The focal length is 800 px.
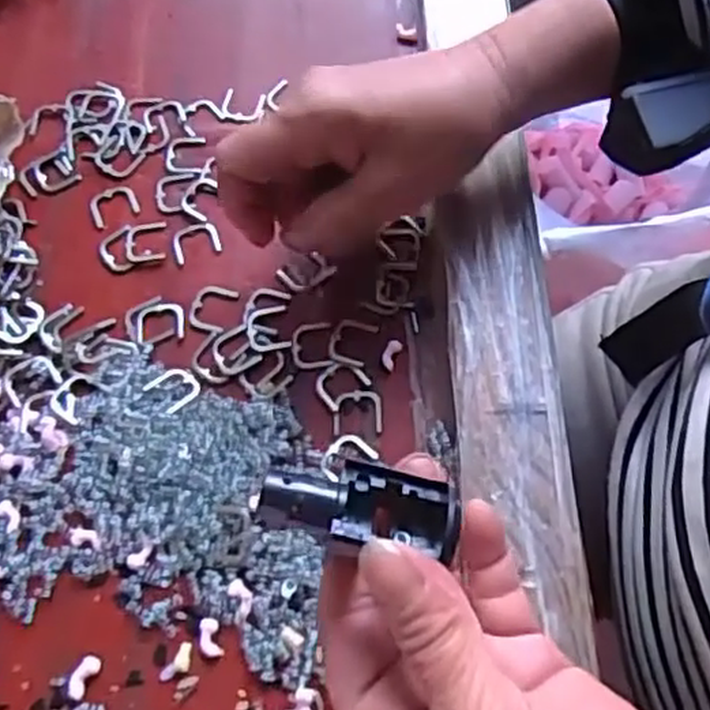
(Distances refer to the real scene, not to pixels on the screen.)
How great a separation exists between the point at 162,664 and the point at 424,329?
14.8 centimetres

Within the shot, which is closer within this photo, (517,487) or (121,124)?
(517,487)

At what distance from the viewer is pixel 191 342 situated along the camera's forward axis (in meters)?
0.339

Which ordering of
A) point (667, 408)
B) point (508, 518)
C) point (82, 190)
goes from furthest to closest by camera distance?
point (82, 190) > point (667, 408) > point (508, 518)

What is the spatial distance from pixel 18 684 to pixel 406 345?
0.172 m

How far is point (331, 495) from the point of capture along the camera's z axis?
23.0 cm

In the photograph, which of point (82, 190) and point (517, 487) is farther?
point (82, 190)

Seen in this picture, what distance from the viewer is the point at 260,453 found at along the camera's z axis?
31.8cm

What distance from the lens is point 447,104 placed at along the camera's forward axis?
0.274m

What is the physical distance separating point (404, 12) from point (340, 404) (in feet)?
0.678

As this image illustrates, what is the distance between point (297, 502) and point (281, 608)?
0.089 m

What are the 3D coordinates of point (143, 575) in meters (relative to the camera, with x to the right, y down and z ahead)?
(-0.071, 0.073, 0.311)

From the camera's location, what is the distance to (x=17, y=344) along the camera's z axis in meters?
0.341

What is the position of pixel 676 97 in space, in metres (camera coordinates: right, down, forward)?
(0.126, -0.100, 0.288)

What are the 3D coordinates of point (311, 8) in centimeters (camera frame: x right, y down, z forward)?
(-2.3, -18.1, 39.5)

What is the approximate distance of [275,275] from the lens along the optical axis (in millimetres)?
345

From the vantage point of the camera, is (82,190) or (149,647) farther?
(82,190)

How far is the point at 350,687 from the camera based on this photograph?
9.12 inches

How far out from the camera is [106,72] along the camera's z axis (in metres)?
0.385

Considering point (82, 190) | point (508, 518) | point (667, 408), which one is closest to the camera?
point (508, 518)

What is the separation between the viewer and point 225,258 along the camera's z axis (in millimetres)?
351

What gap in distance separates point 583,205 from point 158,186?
703mm

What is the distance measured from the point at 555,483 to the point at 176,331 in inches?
6.34
